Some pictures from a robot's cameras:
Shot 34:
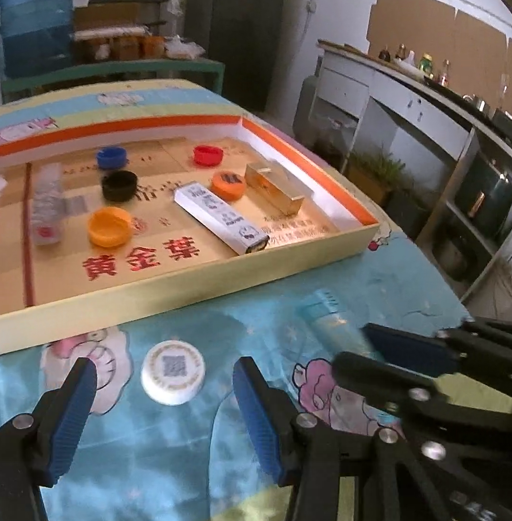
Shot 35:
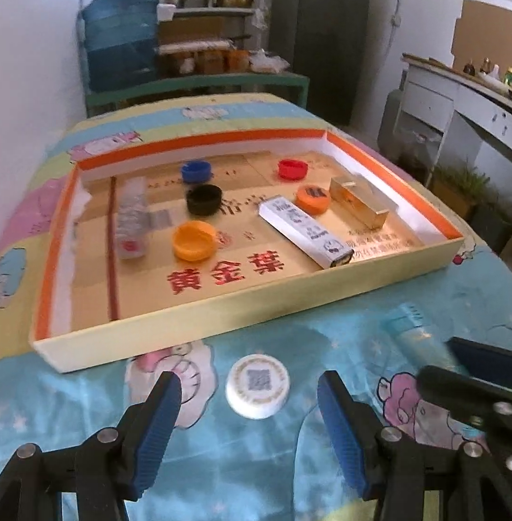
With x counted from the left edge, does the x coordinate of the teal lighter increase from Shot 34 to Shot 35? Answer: Yes
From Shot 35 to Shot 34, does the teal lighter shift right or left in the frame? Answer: Left
